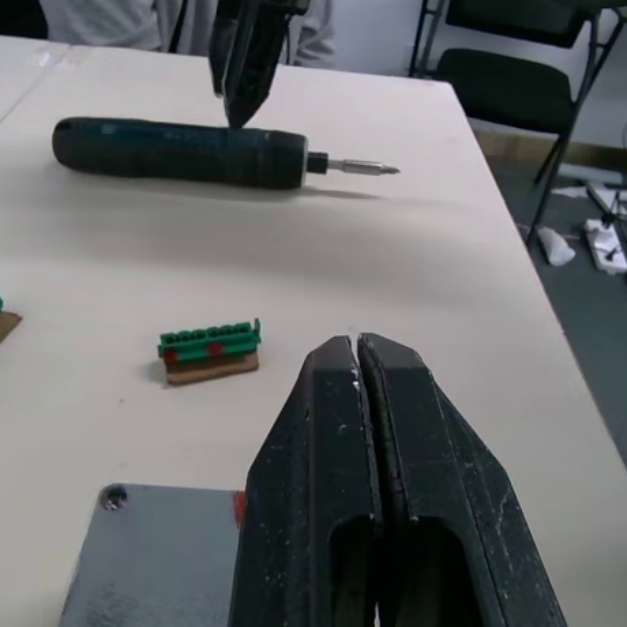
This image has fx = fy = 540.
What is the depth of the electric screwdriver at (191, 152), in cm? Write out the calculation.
True size ≈ 24.3 cm
Edge pixels: (52, 141), (397, 169)
Size in pixels = √((397 - 52)² + (169 - 141)²) = 346 px
Distance from the camera = focal length × true size / size in pixels = 540 × 24.3 / 346 = 37.9 cm
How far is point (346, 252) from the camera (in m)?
0.33
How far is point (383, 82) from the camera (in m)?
0.55
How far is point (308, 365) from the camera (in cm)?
8.0
